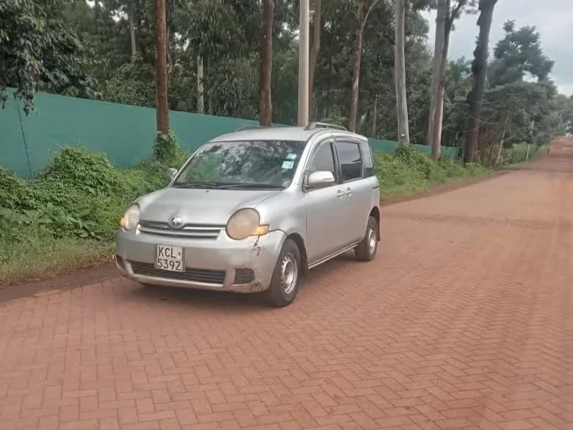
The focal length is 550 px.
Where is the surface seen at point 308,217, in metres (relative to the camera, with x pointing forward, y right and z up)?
(5.76, 0.22, -0.02)

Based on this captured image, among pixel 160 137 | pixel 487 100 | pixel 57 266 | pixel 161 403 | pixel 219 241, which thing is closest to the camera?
pixel 161 403

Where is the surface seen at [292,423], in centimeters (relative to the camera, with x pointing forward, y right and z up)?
(327, 3, -124)

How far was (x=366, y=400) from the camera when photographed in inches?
142

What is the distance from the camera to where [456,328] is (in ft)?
16.7

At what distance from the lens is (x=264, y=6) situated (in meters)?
14.6

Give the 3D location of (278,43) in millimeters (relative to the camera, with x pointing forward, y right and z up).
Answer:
(27483, -400, 8636)

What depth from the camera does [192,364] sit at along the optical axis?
402 centimetres

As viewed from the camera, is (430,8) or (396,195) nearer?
(396,195)

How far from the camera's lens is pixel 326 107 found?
3888 cm

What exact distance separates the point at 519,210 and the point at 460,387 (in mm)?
12820

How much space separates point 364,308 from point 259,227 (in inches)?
57.2

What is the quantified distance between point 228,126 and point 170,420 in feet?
41.9

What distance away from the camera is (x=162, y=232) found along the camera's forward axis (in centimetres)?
513

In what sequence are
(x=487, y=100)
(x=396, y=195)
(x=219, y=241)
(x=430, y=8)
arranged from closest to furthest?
(x=219, y=241) → (x=396, y=195) → (x=430, y=8) → (x=487, y=100)

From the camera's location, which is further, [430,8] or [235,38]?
[430,8]

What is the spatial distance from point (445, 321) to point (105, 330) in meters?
3.14

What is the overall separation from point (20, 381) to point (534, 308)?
16.1 feet

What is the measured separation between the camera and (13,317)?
16.2 ft

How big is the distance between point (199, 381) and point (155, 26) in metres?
9.18

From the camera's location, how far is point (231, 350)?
4.32 metres

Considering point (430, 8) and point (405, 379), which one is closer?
point (405, 379)

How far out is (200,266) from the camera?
4.93m
